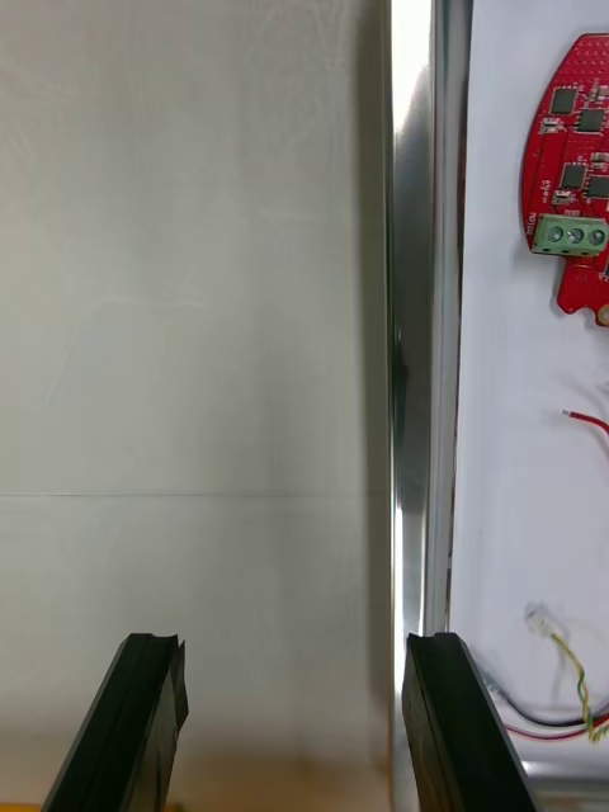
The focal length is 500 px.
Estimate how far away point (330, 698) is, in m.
0.217
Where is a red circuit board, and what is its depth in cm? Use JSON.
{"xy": [582, 179], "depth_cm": 14.0}
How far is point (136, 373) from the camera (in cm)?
17.0
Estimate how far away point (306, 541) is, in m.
0.188
